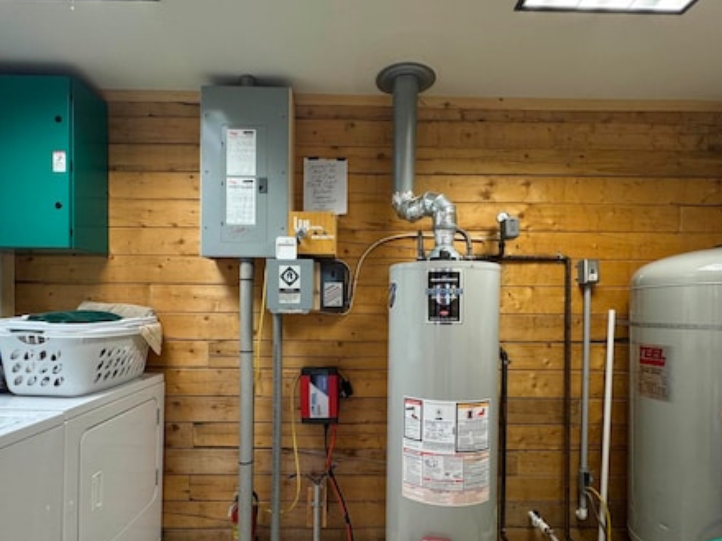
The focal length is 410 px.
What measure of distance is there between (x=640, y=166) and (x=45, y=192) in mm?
2887

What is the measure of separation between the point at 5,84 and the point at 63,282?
905 millimetres

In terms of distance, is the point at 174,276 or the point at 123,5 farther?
the point at 174,276

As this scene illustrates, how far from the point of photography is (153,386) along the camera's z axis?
188 centimetres

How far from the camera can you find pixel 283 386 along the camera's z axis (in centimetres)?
202

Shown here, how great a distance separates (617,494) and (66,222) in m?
2.99

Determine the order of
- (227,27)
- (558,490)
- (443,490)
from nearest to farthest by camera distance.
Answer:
(443,490) → (227,27) → (558,490)

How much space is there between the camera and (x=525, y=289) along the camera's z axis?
2150 millimetres

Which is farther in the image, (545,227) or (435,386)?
(545,227)

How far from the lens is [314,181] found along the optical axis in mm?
2156

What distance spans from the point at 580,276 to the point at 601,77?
926 mm

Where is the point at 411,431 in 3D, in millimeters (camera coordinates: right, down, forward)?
(186, 610, 1490)

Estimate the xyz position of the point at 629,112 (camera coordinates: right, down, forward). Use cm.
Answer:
(139, -80, 229)

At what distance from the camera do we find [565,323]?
2.12 m

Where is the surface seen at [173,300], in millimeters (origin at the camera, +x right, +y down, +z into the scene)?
(-961, 166, 2079)

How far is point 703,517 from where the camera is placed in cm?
151

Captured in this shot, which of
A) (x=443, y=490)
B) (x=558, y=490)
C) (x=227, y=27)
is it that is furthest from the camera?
(x=558, y=490)

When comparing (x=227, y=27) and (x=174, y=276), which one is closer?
(x=227, y=27)

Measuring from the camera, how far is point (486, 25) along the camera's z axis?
1708 mm

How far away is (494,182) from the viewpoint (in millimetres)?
2208

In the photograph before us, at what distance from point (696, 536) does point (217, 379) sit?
7.03 ft

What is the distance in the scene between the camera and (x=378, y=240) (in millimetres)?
2128

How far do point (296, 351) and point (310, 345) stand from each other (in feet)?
0.27
